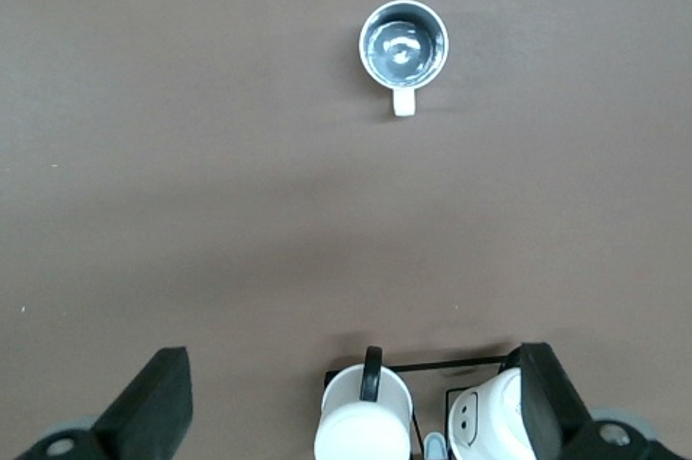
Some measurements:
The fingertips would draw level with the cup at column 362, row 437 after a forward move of 30.8 cm.
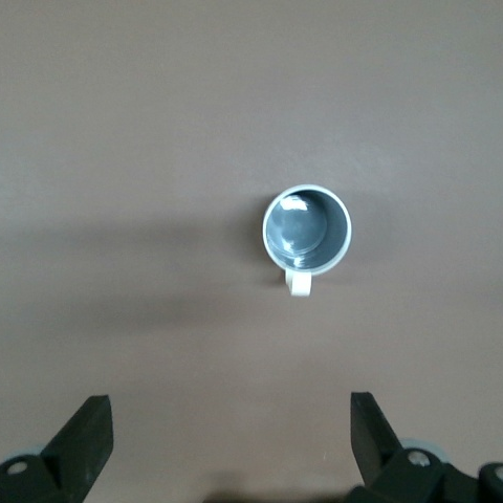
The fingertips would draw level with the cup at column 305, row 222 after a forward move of 30.6 cm.
